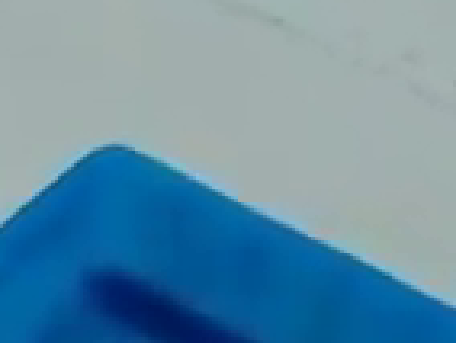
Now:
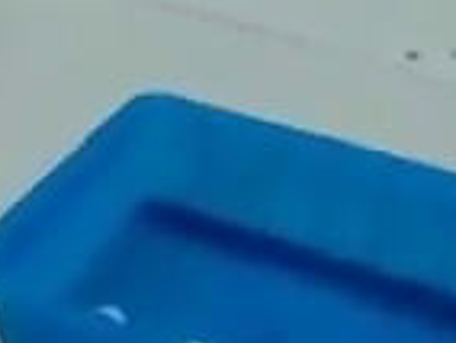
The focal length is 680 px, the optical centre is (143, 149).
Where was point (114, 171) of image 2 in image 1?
[60, 244]
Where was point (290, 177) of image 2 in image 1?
[283, 284]
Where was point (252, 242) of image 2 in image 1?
out of view
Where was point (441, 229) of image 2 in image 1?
out of view
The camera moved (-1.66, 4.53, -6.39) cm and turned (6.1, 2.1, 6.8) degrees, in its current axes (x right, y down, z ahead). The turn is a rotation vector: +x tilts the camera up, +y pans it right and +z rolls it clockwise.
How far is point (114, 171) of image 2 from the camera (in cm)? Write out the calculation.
Same point in image 1: (60, 244)
Lens distortion: small
With the camera's turn undone = (60, 244) rotated by (-6.1, -2.1, -6.8) degrees = (49, 331)
Parallax in y = 331 − 171 = 160 px
Pixels from centre = 331 − 149 = 182 px
Depth = (focal length × move down − pixels from centre × move ahead) ÷ parallax = (680 × 4.53 − 182 × (-6.39)) ÷ 160 = (3080.4 − (-1162.98)) ÷ 160 = 4243.38 ÷ 160 = 26.5 cm
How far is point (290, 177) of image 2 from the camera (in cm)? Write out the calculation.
Same point in image 1: (283, 284)
Lens distortion: small
With the camera's turn undone = (283, 284) rotated by (-6.1, -2.1, -6.8) degrees = (280, 343)
Parallax in y = 343 − 177 = 166 px
Pixels from centre = 343 − 149 = 194 px
Depth = (focal length × move down − pixels from centre × move ahead) ÷ parallax = (680 × 4.53 − 194 × (-6.39)) ÷ 166 = (3080.4 − (-1239.66)) ÷ 166 = 4320.06 ÷ 166 = 26.0 cm
